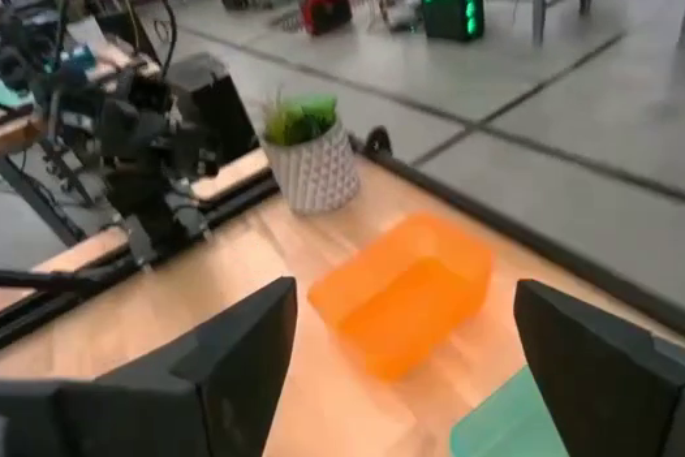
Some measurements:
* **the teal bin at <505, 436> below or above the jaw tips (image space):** below
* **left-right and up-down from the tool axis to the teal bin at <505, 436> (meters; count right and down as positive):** [0.12, 0.25]
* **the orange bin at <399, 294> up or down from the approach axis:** down
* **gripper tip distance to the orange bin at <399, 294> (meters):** 0.43
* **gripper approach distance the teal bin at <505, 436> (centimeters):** 19
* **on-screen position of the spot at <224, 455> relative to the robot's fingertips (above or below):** below
